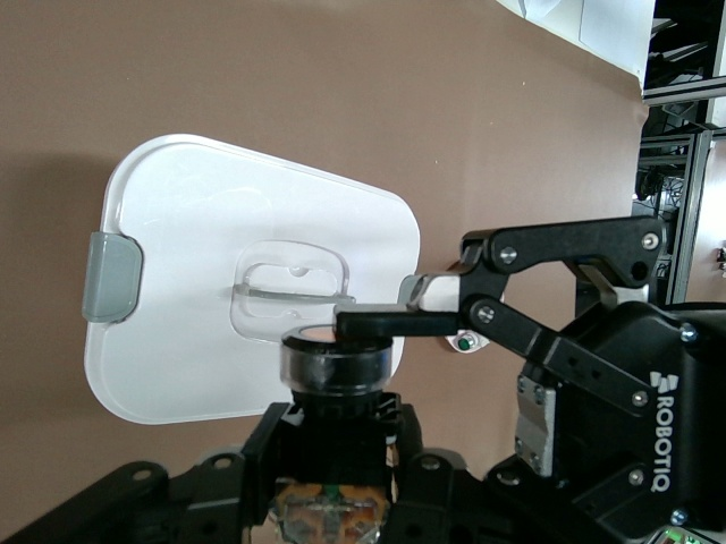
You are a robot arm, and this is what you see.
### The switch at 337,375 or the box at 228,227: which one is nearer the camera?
the switch

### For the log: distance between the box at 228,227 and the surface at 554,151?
82.3 centimeters

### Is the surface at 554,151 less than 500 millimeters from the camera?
no

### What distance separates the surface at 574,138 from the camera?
100.1 centimeters

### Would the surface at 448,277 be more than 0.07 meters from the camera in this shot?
yes

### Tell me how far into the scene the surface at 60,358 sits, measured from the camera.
43.6 centimeters

